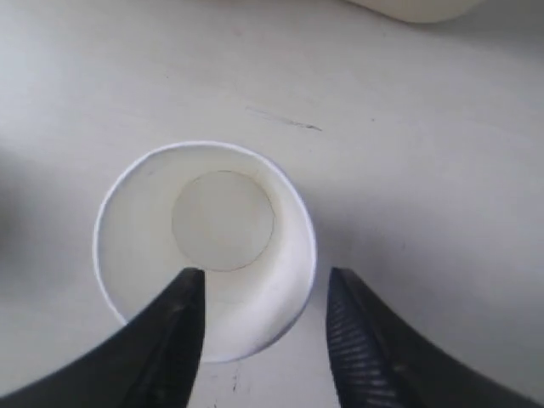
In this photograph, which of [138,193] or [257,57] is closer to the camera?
[138,193]

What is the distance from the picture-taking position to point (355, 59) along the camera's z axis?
0.742 ft

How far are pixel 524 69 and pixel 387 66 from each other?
76mm

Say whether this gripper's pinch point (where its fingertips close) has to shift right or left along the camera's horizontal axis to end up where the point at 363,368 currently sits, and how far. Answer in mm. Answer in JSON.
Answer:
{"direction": "right", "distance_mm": 19}

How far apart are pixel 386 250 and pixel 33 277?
18.5 centimetres

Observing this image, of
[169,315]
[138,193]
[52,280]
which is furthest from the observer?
[52,280]

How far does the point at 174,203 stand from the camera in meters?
0.218

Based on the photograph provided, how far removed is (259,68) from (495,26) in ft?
0.427

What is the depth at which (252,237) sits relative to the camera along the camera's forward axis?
0.223 m

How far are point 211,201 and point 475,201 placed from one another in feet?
0.468

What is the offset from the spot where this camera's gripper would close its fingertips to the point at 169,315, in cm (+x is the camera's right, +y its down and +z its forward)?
(-2.1, -0.5, -3.2)

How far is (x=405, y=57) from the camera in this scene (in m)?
0.227

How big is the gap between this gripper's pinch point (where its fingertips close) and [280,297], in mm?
44

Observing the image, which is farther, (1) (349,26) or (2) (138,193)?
(1) (349,26)

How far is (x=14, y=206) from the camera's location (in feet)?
0.712

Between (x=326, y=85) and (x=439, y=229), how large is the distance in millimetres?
99

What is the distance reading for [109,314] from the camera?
0.718 feet

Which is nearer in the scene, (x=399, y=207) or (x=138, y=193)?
(x=138, y=193)

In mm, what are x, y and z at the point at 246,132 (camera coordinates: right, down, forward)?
(-13, -29, 223)

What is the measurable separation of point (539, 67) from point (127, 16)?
0.223 m

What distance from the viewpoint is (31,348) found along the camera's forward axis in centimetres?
21.7

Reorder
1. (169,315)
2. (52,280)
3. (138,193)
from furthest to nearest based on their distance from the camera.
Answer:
(52,280)
(138,193)
(169,315)

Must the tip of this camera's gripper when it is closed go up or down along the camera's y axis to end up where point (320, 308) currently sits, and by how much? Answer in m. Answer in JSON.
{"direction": "down", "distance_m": 0.033}

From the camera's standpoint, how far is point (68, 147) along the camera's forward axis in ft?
0.717

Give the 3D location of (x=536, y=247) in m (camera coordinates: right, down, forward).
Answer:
(0.145, 0.033, 0.230)

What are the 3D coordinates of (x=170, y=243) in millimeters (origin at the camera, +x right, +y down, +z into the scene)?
(-51, 29, 212)

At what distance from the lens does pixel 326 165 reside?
0.225 m
